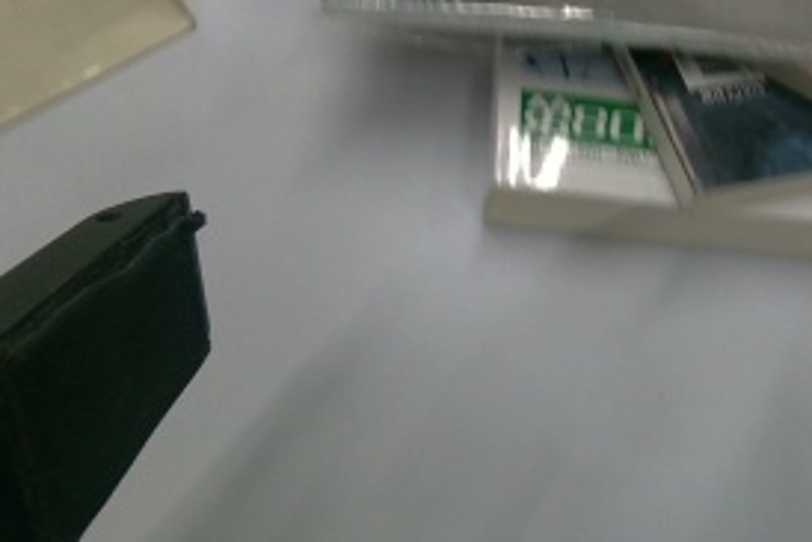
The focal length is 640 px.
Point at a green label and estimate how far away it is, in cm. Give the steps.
Pixel: (591, 119)
Edge pixels: (523, 112), (644, 127)
Span in pixels = sqrt((644 - 523)^2 + (127 - 112)^2) = 122 px
Physical span: about 2.8 cm
Distance from the camera = focal length * physical span / span in pixels = 640 * 2.8 / 122 = 14.7 cm
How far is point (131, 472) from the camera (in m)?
0.116
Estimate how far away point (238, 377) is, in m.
0.127
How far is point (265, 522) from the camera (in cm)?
11.5
